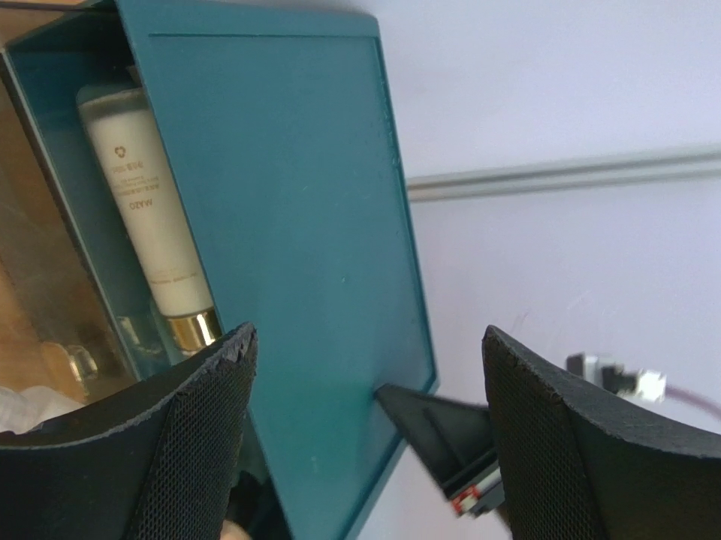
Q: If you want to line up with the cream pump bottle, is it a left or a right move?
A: left
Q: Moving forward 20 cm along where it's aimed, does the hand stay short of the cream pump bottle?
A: No
